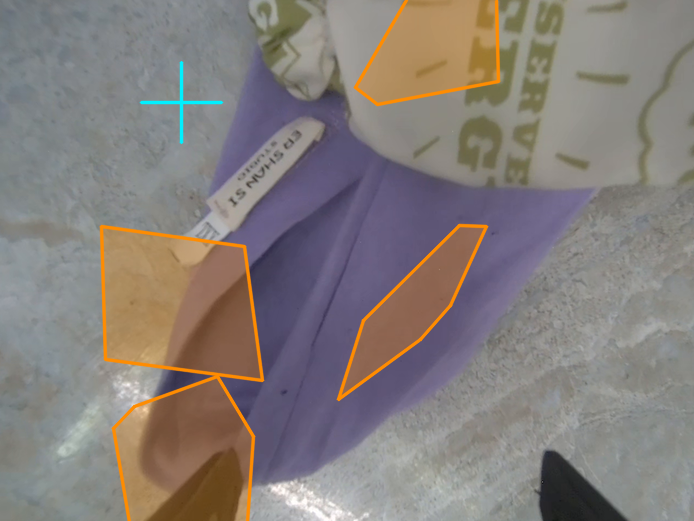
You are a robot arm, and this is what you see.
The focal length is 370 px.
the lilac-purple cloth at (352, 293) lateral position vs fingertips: left: 1.0 cm
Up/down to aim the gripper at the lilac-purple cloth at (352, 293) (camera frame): up
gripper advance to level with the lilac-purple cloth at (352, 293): 3.9 cm
